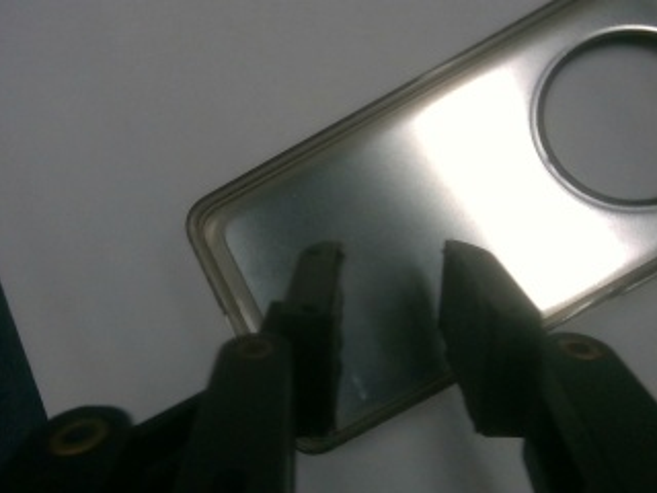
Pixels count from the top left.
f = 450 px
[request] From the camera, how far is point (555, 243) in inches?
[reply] 5.0 inches.
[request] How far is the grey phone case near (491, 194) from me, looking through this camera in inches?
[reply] 5.2 inches.
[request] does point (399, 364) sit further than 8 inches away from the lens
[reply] No.
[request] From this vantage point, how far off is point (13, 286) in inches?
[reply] 5.7 inches.
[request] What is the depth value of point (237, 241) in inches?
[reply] 5.5 inches.
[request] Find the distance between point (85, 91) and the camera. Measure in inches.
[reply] 6.1 inches.
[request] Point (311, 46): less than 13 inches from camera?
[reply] Yes.
